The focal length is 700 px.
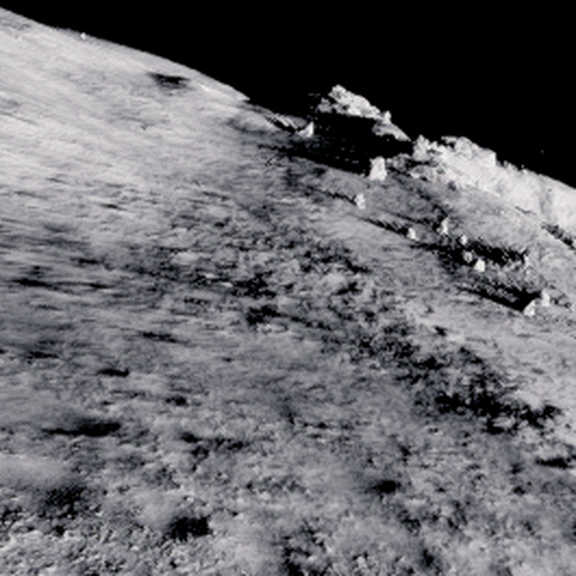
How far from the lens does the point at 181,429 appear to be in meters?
9.44

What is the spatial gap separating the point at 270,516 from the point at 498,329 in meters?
29.4

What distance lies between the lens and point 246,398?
39.1ft

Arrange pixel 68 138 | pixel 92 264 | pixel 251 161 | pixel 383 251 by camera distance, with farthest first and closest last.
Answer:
pixel 251 161 → pixel 383 251 → pixel 68 138 → pixel 92 264

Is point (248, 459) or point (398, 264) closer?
point (248, 459)

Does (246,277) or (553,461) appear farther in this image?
(246,277)

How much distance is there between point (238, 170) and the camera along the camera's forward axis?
67307 millimetres

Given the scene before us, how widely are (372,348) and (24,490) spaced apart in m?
16.1

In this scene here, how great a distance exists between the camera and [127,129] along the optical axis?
66.1 m

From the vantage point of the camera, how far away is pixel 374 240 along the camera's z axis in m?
54.9

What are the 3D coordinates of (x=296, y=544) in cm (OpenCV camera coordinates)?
(11, 246, 751)

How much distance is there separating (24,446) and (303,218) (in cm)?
4663

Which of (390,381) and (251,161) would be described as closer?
(390,381)

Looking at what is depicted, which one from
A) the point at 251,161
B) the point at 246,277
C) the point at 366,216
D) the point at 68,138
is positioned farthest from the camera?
the point at 251,161

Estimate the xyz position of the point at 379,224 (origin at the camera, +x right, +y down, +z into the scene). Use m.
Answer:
(8.37, -6.03, 62.71)

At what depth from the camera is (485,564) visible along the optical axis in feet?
29.6

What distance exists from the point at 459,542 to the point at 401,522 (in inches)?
33.2

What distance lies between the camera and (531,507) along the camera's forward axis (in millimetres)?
12219

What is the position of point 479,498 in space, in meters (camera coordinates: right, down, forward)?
(2.99, 3.15, 11.46)

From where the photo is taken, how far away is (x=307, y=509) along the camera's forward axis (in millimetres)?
8446

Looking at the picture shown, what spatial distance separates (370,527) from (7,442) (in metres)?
4.13

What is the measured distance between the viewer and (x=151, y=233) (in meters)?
28.4

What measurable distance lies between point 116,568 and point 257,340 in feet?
37.4
